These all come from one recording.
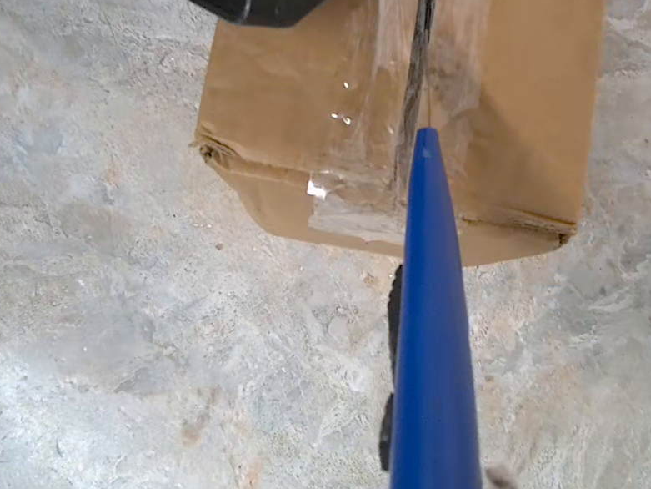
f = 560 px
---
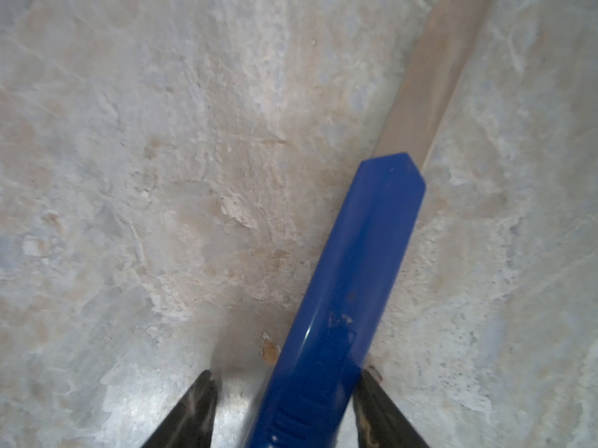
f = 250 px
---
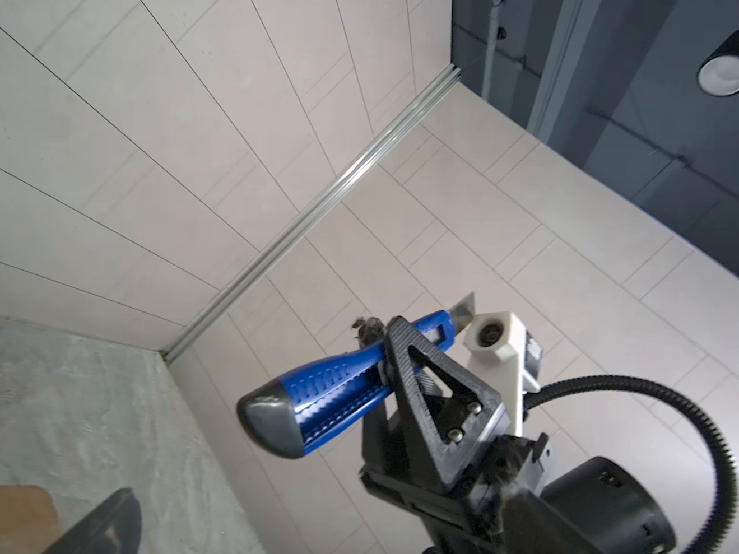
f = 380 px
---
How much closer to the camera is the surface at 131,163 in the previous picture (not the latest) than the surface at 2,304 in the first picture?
9.5 inches.
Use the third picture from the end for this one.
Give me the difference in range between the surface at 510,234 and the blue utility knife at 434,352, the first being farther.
3.7 inches.
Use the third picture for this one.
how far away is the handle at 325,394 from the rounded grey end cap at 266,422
1.2 inches.
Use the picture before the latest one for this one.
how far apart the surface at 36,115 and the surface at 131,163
1.3 inches.
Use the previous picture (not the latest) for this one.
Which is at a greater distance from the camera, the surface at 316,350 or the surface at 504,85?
The surface at 504,85.
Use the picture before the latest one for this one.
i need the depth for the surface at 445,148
3.9 inches.
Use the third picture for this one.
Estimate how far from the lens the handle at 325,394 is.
6.6 inches.
